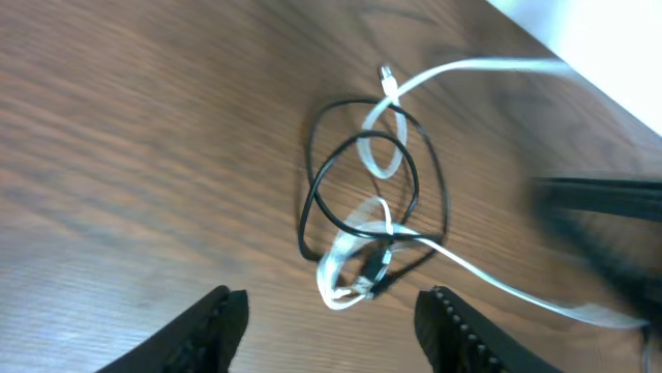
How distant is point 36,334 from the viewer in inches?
7.89

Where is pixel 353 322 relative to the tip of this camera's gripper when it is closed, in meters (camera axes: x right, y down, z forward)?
(0.018, 0.084, 0.196)

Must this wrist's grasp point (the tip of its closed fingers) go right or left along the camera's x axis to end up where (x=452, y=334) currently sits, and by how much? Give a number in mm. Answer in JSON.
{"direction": "right", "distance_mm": 29}

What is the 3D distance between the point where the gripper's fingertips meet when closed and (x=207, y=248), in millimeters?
174

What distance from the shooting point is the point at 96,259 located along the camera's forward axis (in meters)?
0.21

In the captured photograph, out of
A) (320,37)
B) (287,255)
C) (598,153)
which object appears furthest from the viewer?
(598,153)

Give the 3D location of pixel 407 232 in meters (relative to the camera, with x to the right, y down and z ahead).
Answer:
(0.070, 0.043, 0.320)

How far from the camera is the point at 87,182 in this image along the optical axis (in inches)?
8.43

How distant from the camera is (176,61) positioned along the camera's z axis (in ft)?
0.79

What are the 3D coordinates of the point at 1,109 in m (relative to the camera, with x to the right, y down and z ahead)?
(-0.197, -0.046, 0.198)

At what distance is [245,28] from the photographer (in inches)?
10.32

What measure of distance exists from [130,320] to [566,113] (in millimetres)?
525

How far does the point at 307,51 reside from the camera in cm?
28.4

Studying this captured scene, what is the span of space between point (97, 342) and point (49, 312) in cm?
3.4

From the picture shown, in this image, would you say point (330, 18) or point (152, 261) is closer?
point (152, 261)

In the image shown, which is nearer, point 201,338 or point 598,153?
point 201,338

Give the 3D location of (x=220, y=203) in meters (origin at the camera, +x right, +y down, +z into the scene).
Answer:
(-0.083, 0.012, 0.249)

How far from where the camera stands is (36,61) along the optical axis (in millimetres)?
206

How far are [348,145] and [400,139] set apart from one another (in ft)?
0.19

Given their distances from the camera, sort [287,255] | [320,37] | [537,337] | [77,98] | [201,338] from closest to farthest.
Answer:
[201,338] → [77,98] → [287,255] → [320,37] → [537,337]

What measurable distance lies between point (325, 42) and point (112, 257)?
23.2cm

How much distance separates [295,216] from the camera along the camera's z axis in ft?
0.90

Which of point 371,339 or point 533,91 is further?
point 533,91

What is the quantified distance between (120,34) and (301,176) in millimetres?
160

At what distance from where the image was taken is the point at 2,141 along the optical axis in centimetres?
19.7

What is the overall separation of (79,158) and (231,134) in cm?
9.7

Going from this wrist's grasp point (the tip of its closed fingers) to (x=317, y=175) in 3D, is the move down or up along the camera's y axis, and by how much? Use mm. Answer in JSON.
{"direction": "up", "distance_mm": 43}
